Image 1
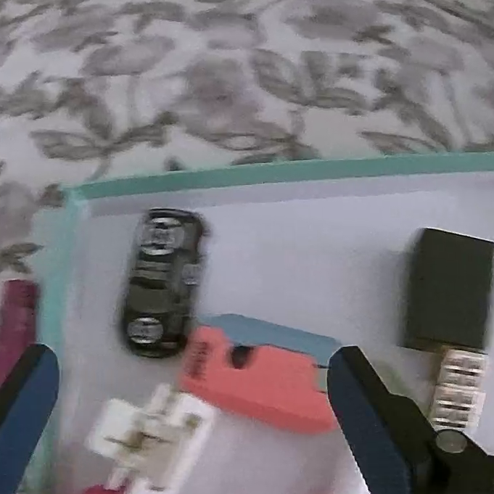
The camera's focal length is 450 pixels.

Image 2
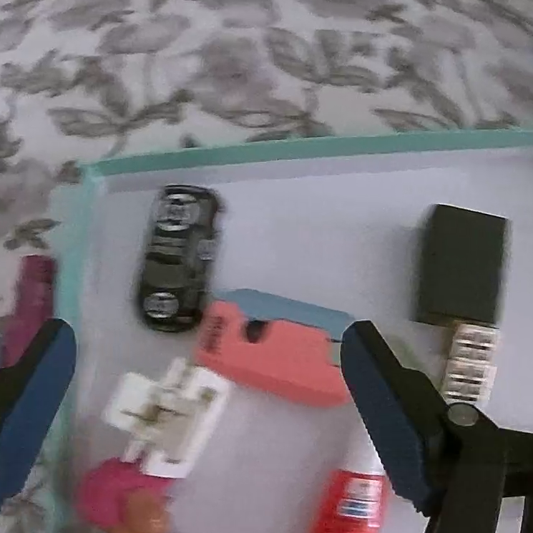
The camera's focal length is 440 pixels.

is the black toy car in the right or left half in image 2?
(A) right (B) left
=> (B)
